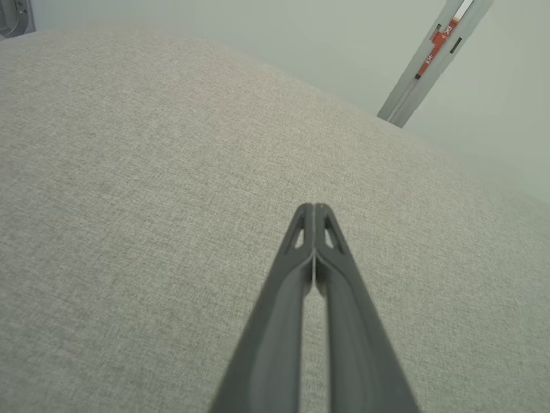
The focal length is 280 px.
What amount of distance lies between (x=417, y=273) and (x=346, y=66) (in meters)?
0.61

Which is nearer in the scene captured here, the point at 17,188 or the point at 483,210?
the point at 17,188

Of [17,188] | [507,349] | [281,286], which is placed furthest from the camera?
[507,349]

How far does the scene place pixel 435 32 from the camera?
0.57 m

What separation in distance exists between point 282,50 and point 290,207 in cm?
60.8

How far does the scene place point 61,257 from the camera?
0.16 metres

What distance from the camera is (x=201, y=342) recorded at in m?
0.15

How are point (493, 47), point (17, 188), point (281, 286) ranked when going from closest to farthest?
point (281, 286)
point (17, 188)
point (493, 47)

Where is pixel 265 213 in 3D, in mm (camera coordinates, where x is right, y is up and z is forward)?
(-6, -5, 210)

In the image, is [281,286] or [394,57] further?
[394,57]

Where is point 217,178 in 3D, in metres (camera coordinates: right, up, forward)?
(-0.043, 0.021, 0.218)

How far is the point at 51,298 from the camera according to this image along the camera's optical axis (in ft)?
0.48

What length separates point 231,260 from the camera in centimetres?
18.1

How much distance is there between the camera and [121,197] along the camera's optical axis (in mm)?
187

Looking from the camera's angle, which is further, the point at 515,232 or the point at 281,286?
the point at 515,232

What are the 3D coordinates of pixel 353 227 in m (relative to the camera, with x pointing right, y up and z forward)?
(0.065, -0.017, 0.225)

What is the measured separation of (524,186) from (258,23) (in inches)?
34.07

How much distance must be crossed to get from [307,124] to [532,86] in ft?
2.15

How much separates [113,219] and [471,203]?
36.0 cm

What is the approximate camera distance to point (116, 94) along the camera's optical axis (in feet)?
0.82

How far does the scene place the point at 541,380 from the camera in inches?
7.36

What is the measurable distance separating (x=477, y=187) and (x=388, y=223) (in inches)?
8.35

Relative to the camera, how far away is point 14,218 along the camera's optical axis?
16.2cm
